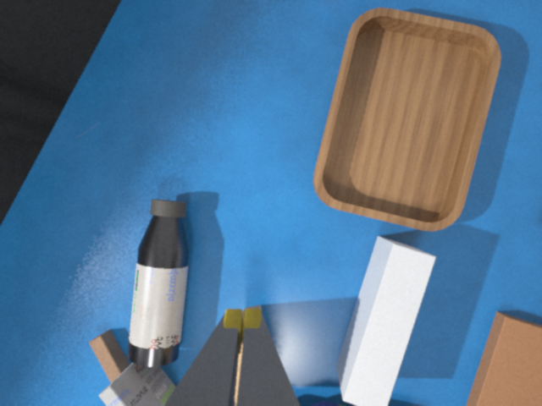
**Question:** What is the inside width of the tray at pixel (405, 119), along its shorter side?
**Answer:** 11.0 centimetres

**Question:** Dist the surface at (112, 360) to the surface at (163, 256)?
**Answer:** 11.5 centimetres

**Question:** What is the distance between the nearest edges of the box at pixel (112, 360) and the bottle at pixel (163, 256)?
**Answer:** 1.9 centimetres

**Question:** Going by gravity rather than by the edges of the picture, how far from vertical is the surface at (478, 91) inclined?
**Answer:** 0°

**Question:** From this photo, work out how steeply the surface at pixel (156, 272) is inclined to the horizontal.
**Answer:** 7°

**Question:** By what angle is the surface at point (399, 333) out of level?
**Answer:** 0°

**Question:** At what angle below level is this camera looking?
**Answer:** 85°

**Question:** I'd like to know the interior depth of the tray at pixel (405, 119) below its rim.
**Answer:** 2.4 centimetres

